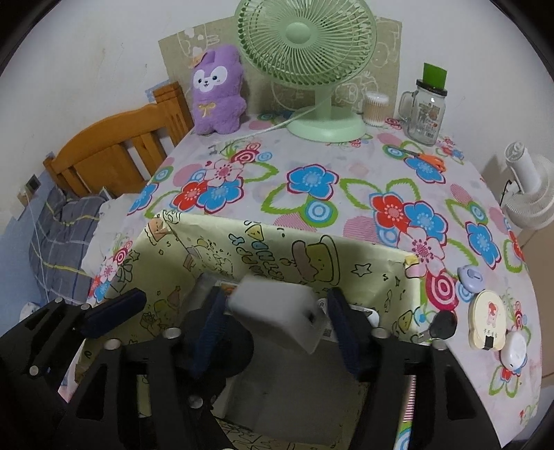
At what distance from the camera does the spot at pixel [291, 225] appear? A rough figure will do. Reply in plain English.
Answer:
It's roughly 261 mm from the lens.
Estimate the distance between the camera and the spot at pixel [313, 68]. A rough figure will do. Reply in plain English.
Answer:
It's about 242 mm away.
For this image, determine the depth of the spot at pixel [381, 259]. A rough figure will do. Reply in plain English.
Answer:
The spot at pixel [381, 259] sits about 118 mm away.
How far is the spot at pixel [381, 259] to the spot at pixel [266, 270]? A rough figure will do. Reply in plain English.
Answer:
About 85 mm.
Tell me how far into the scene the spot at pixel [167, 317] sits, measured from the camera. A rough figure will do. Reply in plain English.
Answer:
Approximately 171 mm.
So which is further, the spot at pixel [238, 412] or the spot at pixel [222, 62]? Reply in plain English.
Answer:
the spot at pixel [222, 62]
